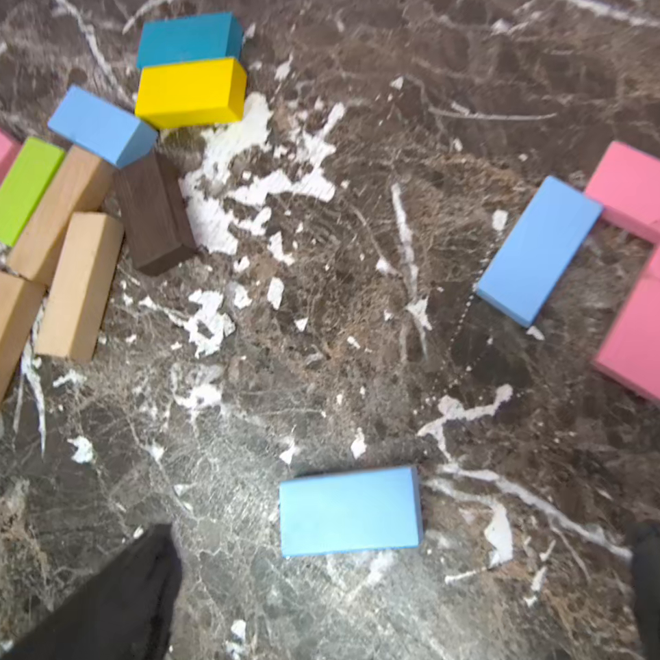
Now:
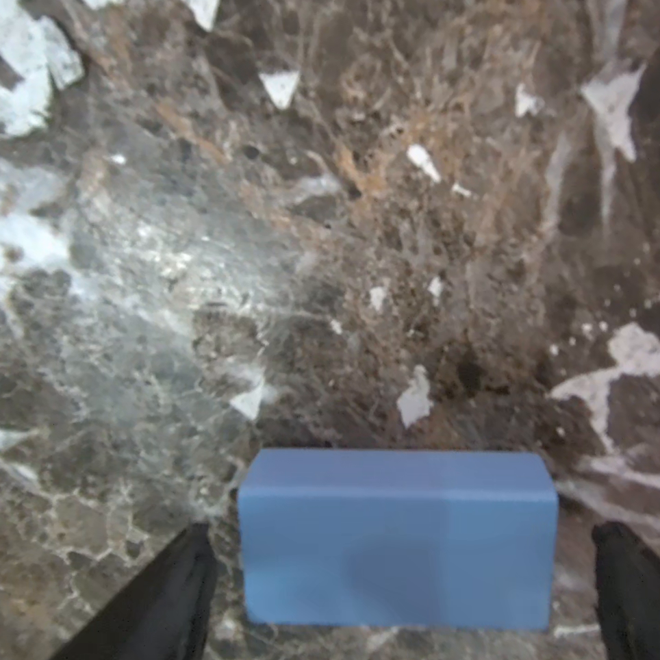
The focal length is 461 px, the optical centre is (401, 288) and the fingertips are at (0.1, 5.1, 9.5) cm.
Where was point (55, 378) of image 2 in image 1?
[208, 454]
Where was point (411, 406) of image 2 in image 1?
[357, 448]
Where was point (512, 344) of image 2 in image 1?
[397, 411]
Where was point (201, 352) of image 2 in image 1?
[269, 433]
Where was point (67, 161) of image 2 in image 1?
[225, 361]
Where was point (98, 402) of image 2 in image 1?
[225, 464]
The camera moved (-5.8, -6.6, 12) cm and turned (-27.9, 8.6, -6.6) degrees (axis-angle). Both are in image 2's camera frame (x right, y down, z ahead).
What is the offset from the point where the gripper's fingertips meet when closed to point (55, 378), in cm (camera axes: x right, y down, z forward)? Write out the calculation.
Same point in image 1: (208, 454)
Lens distortion: small, but non-square pixels can throw off triangulation
Estimated depth ~ 9.9 cm
Right of the camera = (x - centre x) * depth / focal length = (55 - 401) * 9.9 / 461 = -7.4 cm
Down from the camera = (y - centre y) * depth / focal length = (378 - 288) * 9.9 / 461 = 1.9 cm
Offset = (right, down, depth) - fingertips = (-7.4, 1.9, 9.9) - (0.1, 5.1, 9.5) = (-7.5, -3.2, 0.4) cm
Between the fingers? no
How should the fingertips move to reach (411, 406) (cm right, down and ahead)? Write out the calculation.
Same point in image 1: (357, 448)
Lens distortion: small
Corrected for the turn = (357, 448) rotated by (27.9, -8.6, 6.6) degrees = (283, 208)
Parallax in y = 208 - 406 = -198 px
Pixels from centre = 208 - 288 = -80 px
Depth = (focal length * move down - pixels from centre * move ahead) / parallax = (461 * (-6.6) - (-80) * 12) / (-198) = (-3042.6 - (-960)) / (-198) = -2082.6 / (-198) = 10.5 cm
Right of the camera ~ 0.2 cm
Down from the camera ~ 2.5 cm
Offset = (right, down, depth) - fingertips = (0.2, 2.5, 10.5) - (0.1, 5.1, 9.5) = (0.1, -2.6, 1.0) cm
Between the fingers? no
